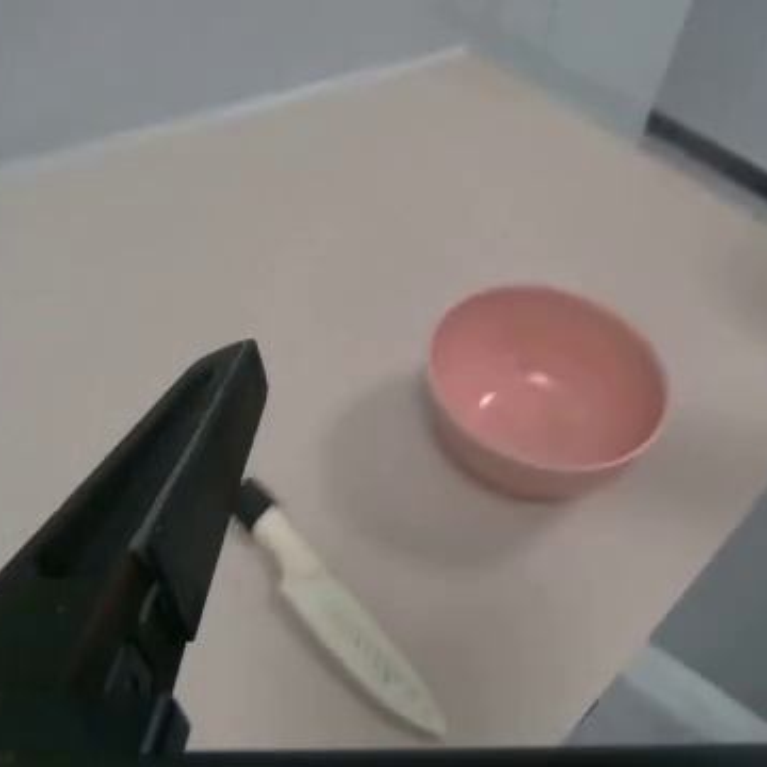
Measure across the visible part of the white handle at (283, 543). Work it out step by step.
Real span ≈ 4.3 cm
Opposite edges: (261, 516), (308, 575)
Span in pixels = sqrt((308 - 261)^2 + (575 - 516)^2) = 75 px
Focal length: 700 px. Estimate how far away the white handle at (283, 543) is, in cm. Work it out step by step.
Depth = focal length * real span / span in pixels = 700 * 4.3 / 75 = 40.1 cm
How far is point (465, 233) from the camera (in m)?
0.636
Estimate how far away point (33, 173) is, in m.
0.579
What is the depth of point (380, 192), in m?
0.657
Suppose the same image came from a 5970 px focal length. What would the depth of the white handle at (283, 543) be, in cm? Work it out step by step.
Depth = focal length * real span / span in pixels = 5970 * 4.3 / 75 = 342.3 cm
